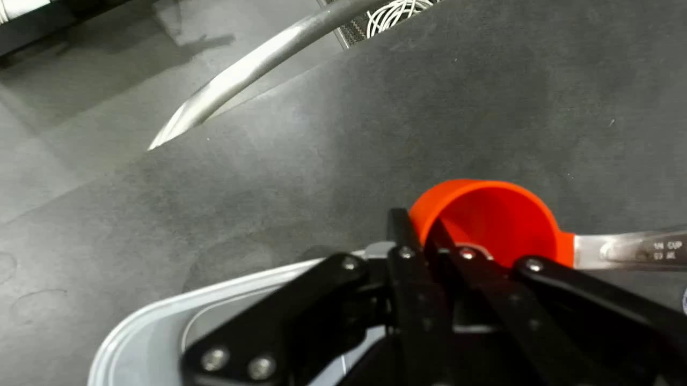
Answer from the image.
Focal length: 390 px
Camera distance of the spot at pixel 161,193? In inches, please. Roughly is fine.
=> 10 inches.
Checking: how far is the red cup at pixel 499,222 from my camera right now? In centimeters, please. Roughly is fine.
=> I'd say 18 centimeters.
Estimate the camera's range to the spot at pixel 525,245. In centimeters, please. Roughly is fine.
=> Looks like 18 centimeters.
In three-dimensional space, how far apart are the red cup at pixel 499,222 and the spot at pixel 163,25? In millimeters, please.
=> About 1109 millimeters apart.
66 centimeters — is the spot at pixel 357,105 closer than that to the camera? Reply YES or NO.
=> YES
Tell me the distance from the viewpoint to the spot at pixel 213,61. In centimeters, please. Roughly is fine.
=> 108 centimeters, roughly.
